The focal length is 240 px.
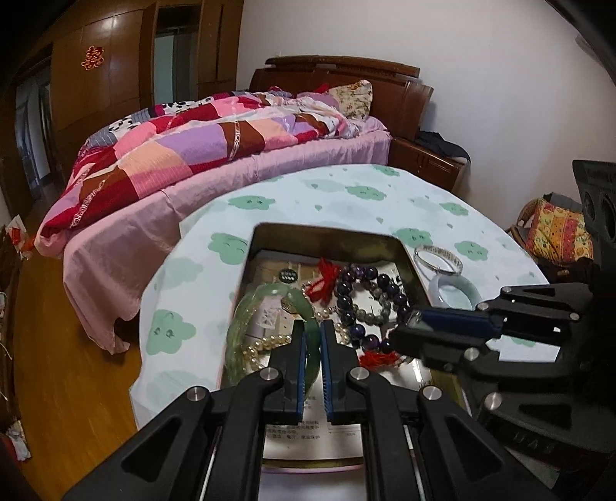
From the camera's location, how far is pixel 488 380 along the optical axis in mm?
64

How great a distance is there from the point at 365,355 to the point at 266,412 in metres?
0.120

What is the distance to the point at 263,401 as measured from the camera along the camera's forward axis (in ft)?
0.224

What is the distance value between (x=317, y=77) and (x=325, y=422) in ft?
7.826

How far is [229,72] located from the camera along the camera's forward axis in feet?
7.817

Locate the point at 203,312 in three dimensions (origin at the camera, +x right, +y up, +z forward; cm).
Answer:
(-9.2, -4.0, 18.7)

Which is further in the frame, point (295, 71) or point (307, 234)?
point (295, 71)

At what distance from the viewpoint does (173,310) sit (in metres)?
0.183

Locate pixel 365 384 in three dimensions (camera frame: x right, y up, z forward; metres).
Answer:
(0.019, -0.040, 0.072)

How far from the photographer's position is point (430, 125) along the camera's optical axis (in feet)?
4.856

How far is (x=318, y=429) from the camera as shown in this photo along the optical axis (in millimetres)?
129

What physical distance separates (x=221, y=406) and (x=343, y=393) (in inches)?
1.65

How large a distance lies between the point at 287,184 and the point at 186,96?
336.8 cm

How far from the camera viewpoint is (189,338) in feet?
0.548

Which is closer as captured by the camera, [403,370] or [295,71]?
[403,370]

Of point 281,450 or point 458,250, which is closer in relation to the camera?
point 281,450

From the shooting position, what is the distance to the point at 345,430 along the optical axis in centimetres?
13.1
